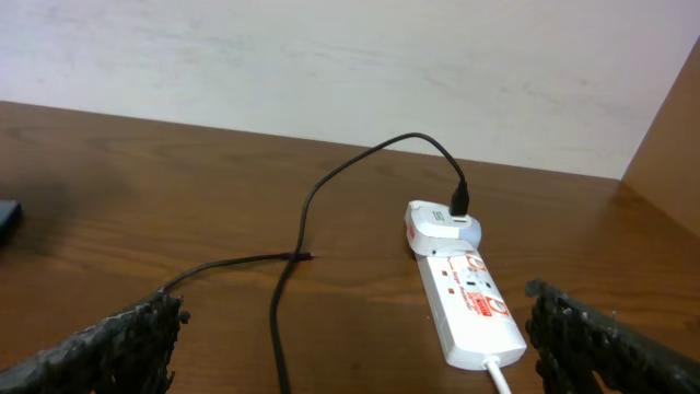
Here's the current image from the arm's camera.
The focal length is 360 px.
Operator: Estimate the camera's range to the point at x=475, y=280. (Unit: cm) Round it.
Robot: about 31cm
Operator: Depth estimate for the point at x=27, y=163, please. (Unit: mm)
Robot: about 431mm
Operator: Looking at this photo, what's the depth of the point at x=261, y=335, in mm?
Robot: about 272mm
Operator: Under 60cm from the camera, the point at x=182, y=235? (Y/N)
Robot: Y
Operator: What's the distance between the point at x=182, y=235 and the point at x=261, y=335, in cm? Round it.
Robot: about 15cm
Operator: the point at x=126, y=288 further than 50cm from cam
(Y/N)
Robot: N
